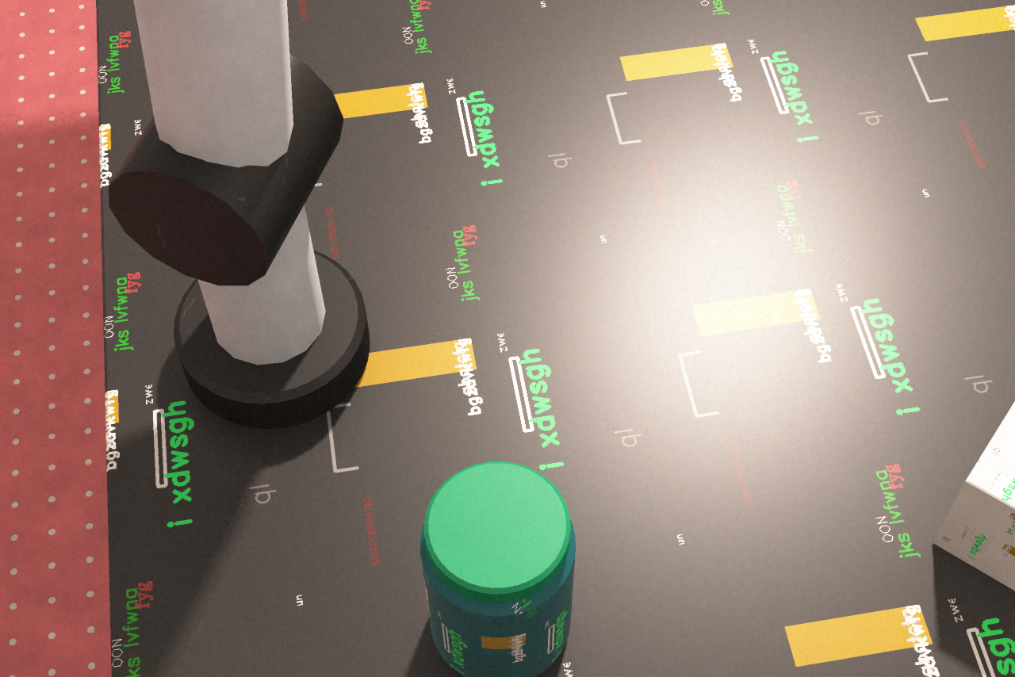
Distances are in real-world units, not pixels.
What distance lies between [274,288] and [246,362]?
7.0cm

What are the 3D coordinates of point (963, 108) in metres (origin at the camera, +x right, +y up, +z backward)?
(0.290, 0.147, -0.943)

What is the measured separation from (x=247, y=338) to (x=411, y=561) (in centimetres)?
14.5

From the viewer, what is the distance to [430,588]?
676 mm

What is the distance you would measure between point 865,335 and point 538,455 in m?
0.204

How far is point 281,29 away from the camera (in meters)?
0.617

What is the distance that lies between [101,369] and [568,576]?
1344 mm

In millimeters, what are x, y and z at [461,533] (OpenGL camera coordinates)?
(-21, -87, -657)

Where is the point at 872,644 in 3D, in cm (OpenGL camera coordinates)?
(18.4, -15.5, -74.6)

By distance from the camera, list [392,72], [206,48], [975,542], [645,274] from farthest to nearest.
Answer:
[392,72] > [645,274] > [975,542] > [206,48]

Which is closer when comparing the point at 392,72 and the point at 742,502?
the point at 742,502

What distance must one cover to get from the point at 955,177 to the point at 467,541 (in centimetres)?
43.3

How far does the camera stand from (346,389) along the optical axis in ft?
2.686

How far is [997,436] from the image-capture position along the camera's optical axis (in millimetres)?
731

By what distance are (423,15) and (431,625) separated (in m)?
0.446

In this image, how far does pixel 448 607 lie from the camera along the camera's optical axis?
66.9cm

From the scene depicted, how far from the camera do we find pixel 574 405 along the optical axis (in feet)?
2.705

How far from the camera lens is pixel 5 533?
69.68 inches

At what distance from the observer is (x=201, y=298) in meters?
0.824

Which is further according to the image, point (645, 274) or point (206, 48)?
point (645, 274)

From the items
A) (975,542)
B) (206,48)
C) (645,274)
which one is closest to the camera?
(206,48)

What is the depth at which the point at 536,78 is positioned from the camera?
0.960 m

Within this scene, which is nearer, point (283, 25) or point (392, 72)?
point (283, 25)
